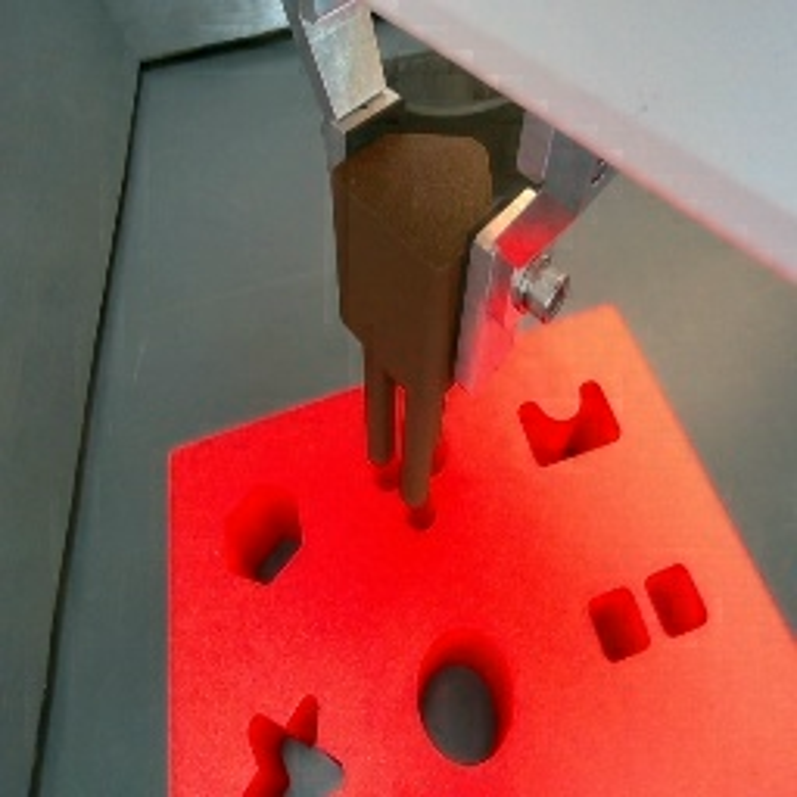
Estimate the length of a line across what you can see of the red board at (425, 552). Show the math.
True span ≈ 23.6 cm
Edge pixels: (172, 552), (745, 552)
Span in pixels = 745 − 172 = 573 px
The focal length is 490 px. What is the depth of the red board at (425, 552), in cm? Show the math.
Depth = focal length × true span ÷ span in pixels = 490 × 23.6 ÷ 573 = 20.2 cm
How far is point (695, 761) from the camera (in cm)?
16.5
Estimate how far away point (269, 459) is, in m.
0.23
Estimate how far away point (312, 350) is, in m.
0.31
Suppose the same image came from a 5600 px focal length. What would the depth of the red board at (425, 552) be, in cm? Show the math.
Depth = focal length × true span ÷ span in pixels = 5600 × 23.6 ÷ 573 = 230.6 cm
